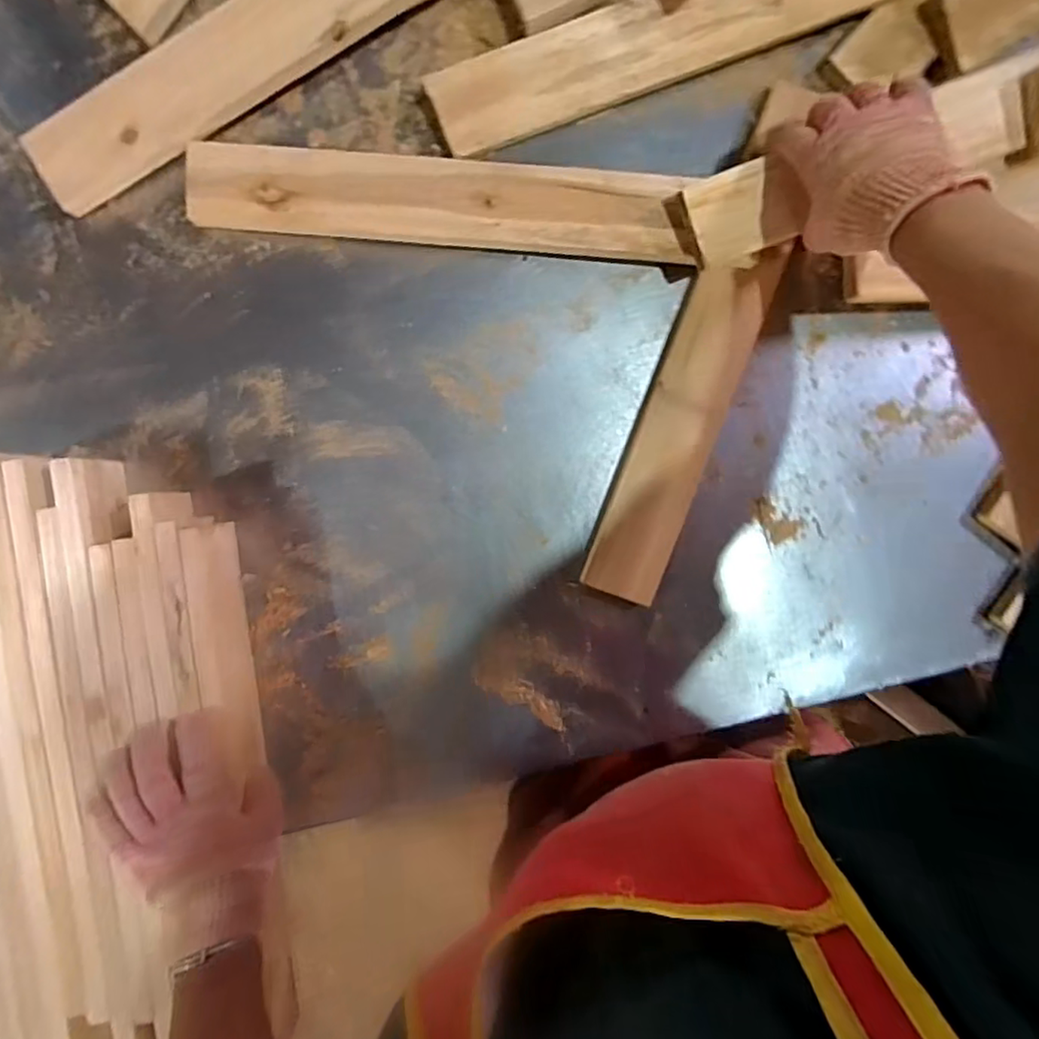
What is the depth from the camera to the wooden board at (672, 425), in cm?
56.4
